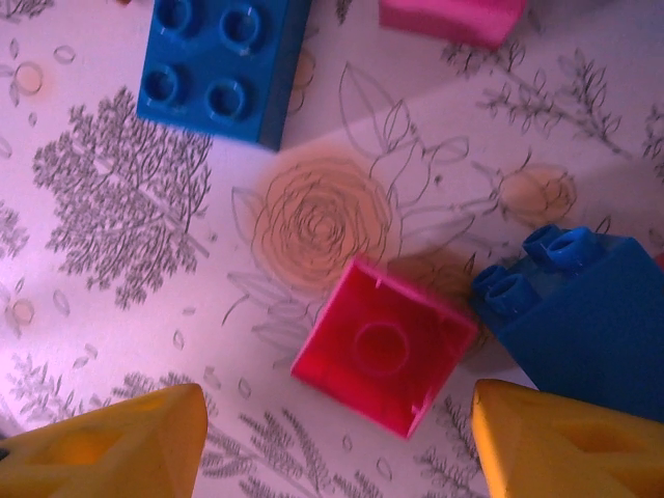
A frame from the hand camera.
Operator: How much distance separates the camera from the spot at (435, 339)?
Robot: 4 inches
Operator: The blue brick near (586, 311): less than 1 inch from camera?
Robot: No
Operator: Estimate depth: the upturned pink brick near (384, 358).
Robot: 4 inches
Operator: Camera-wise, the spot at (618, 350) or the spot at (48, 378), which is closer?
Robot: The spot at (618, 350)
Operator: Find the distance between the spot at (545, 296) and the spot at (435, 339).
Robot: 1 inch
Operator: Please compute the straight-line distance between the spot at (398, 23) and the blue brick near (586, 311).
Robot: 3 inches
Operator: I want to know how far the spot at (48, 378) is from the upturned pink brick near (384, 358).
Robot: 4 inches
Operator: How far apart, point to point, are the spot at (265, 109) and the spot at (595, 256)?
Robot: 3 inches
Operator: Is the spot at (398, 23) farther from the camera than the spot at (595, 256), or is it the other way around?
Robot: The spot at (398, 23)
